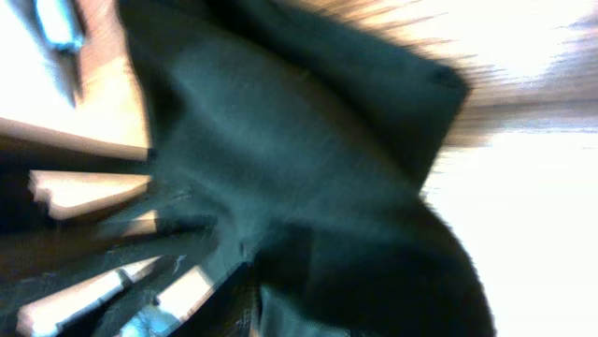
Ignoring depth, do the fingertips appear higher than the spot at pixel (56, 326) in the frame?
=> Yes.
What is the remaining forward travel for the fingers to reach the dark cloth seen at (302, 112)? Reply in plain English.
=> The gripper's remaining advance to be level with the dark cloth is 3.4 in.
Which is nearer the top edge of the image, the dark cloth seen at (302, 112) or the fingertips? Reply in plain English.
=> The dark cloth seen at (302, 112) is nearer the top of the image than the fingertips.
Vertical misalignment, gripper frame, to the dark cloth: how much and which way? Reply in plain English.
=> In the tool frame, the up-or-down offset from the tool line to the dark cloth is 1.2 in up.
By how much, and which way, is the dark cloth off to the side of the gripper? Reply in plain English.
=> The arm's lateral step to align the jaws with the dark cloth is 0.1 in to the right.
